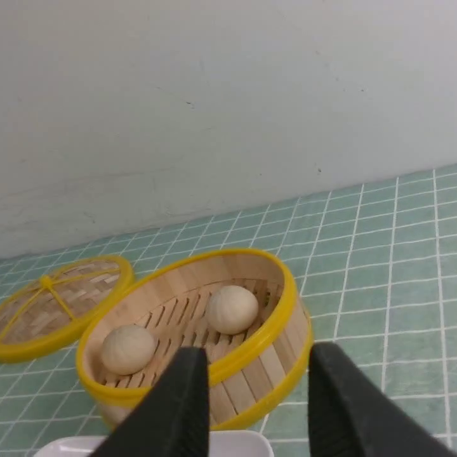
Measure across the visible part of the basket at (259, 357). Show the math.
Real size: about 20.6 cm
Edges: (91, 394), (303, 306)
Size in the image = sqrt((303 - 91)^2 + (394 - 306)^2) = 230 px
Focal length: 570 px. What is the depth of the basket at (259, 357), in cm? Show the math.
Depth = focal length * real size / size in the image = 570 * 20.6 / 230 = 51.1 cm
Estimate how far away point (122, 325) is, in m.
0.64
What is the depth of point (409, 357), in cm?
49.3
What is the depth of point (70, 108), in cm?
89.9
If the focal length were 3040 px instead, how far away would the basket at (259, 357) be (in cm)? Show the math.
Depth = focal length * real size / size in the image = 3040 * 20.6 / 230 = 272.3 cm
